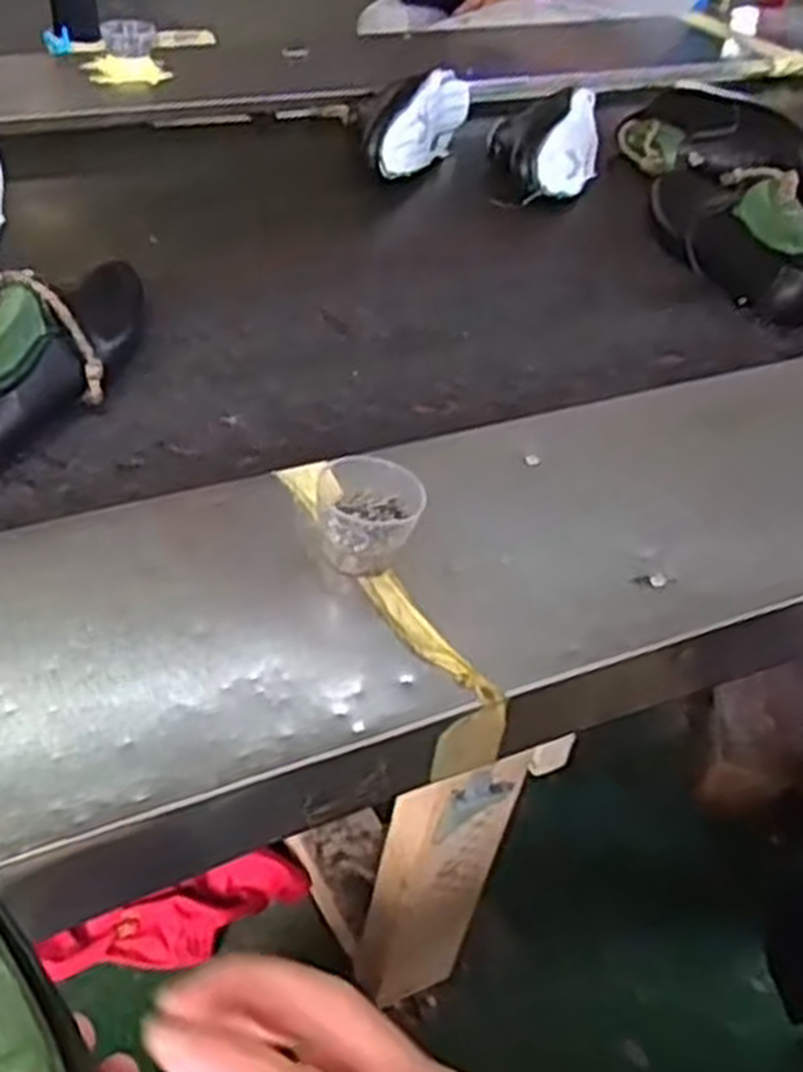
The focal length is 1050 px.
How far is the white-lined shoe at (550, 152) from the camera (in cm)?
120.0
